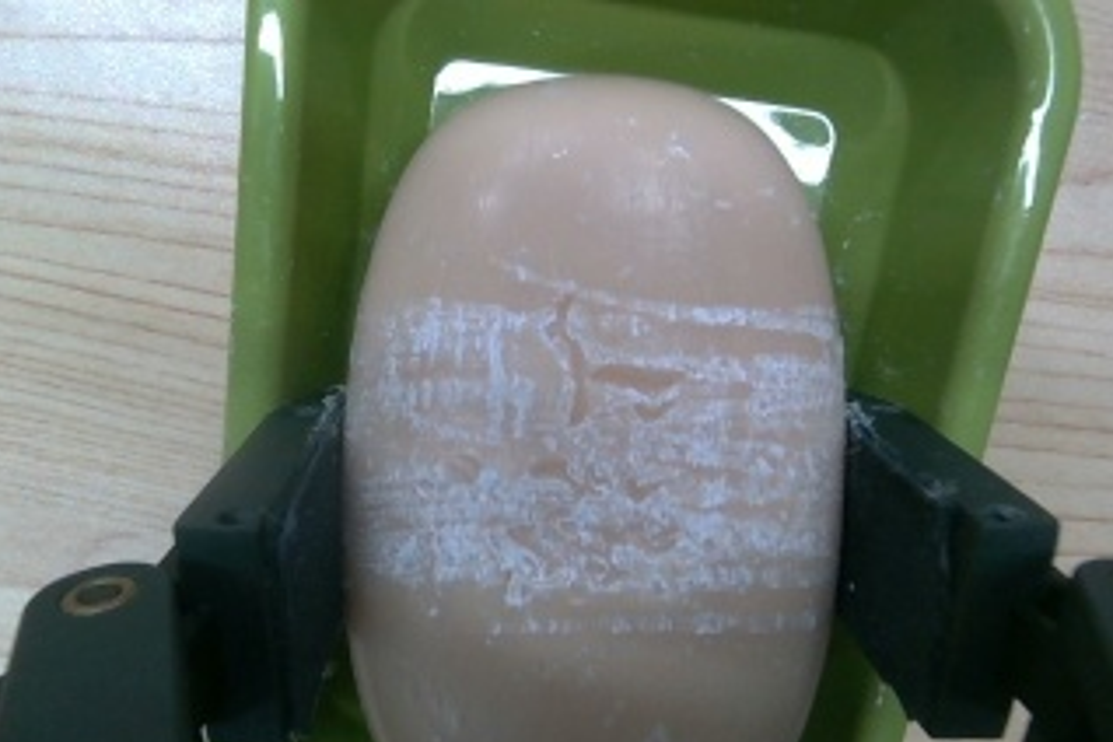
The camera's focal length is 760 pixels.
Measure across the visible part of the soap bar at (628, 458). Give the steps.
Physical size ≈ 5.0 cm
Edges: (348, 458), (841, 458)
Apparent size = 841 − 348 = 493 px
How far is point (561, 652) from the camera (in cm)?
7.2
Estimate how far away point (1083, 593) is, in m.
0.065
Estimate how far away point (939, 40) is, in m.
0.095
